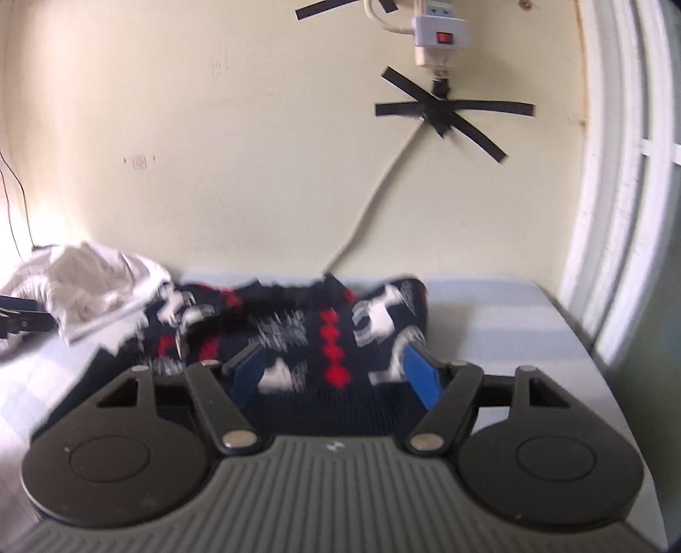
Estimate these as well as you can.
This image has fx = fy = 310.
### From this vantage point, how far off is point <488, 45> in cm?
The camera sees point <488, 45> at a depth of 29.5 centimeters.

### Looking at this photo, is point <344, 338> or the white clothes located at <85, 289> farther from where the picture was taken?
Between point <344, 338> and the white clothes located at <85, 289>, the one lying at greater depth is the white clothes located at <85, 289>.

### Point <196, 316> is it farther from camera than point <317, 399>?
yes

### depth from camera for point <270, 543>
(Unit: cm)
Seen from the camera, point <270, 543> lies at a depth of 3.3 centimeters.

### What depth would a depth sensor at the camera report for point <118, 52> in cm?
Looking through the camera, point <118, 52> is about 36.7 centimeters away.

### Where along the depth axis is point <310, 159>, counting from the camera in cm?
The camera sees point <310, 159> at a depth of 42.1 centimeters.

